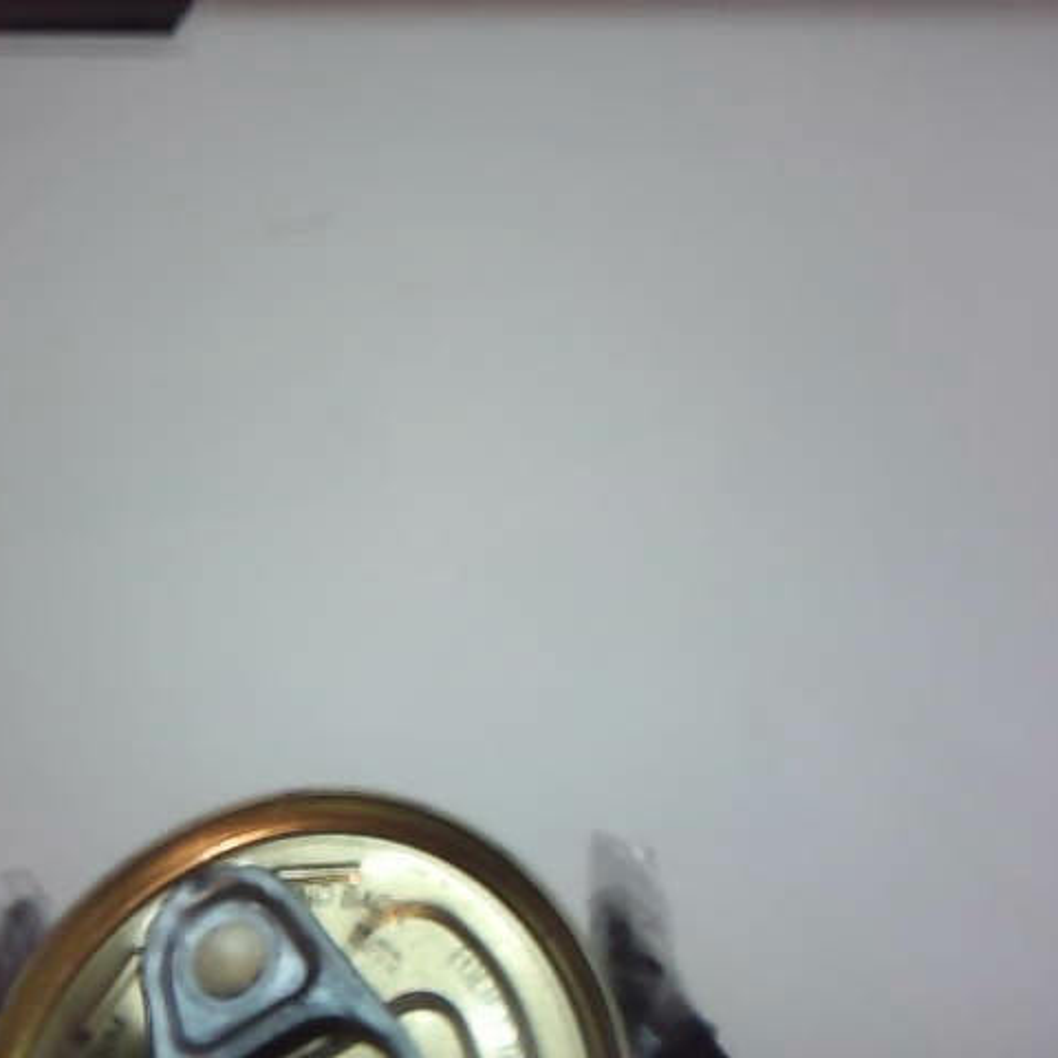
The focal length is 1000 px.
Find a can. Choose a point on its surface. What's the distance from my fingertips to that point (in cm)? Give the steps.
Where the fingertips would meet: pixel (315, 916), depth: about 9.6 cm
Can: pixel (364, 882), depth: about 9.1 cm
Forward = object depth - fingertip depth = 9.1 - 9.6 = -0.5 cm
Right of the fingertips: about 0.5 cm
Down from the fingertips: about -0.5 cm
Total distance = sqrt(forward^2 + right^2 + down^2) = sqrt((-0.5)^2 + 0.5^2 + (-0.5)^2) = 0.9 cm
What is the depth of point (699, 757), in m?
0.197
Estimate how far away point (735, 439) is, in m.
0.256
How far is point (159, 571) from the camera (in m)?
0.237
